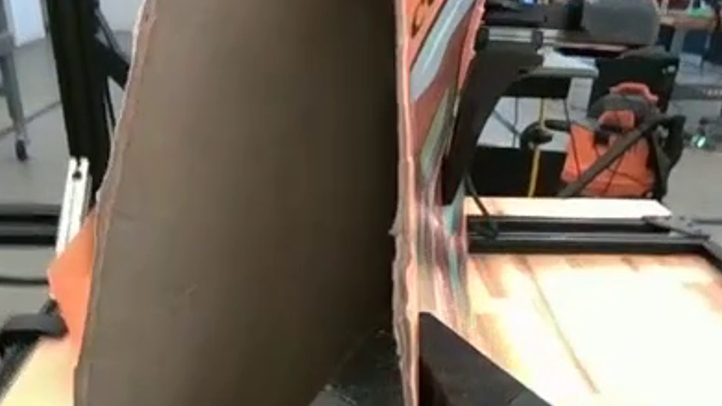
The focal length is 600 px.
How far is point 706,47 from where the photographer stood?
4.519 m

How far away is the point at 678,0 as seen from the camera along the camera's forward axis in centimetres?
466.5

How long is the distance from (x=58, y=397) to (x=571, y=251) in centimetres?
57.5

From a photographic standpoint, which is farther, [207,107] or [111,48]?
[111,48]

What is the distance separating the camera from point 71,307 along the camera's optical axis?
50.8cm

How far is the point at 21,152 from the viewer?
315.2 centimetres

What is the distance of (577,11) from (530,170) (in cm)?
141.7

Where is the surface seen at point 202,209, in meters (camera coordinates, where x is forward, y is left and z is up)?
(0.114, 0.030, -0.001)

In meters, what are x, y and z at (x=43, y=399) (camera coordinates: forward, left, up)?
(0.448, 0.244, -0.151)

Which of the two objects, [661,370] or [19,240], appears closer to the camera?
[661,370]

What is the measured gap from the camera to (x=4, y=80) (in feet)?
10.772

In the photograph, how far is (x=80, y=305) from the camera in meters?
0.508

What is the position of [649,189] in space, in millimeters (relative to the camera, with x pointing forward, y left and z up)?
(2815, -1341, 62)

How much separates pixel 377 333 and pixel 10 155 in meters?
3.583

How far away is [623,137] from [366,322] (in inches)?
115.86

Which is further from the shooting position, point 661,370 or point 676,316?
point 676,316

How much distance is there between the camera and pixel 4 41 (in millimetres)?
3294

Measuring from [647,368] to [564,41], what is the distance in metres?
0.375

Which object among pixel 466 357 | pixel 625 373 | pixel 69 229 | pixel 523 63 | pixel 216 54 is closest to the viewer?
pixel 466 357

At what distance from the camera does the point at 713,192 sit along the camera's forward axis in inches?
123.64

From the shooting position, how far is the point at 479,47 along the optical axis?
0.272 metres

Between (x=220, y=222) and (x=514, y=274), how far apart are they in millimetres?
605

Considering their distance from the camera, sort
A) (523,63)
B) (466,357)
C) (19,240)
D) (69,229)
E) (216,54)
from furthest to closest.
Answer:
1. (19,240)
2. (69,229)
3. (523,63)
4. (216,54)
5. (466,357)
